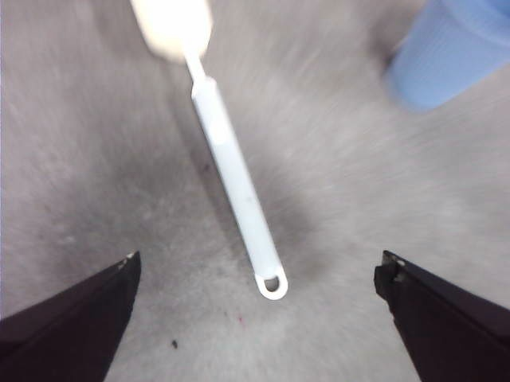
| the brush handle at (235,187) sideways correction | left by 1.9 cm |
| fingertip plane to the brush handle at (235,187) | 14.0 cm |
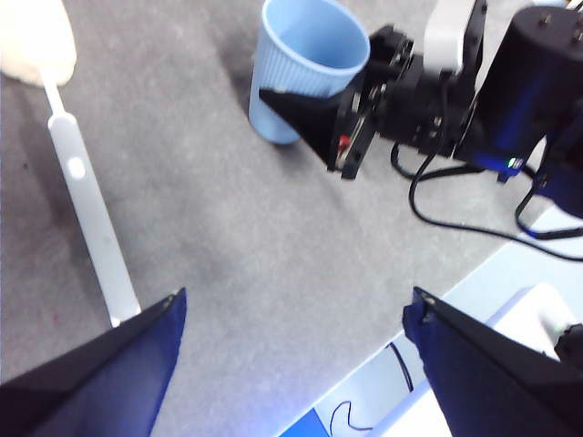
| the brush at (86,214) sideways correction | left by 15.1 cm |
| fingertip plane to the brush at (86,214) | 17.3 cm |
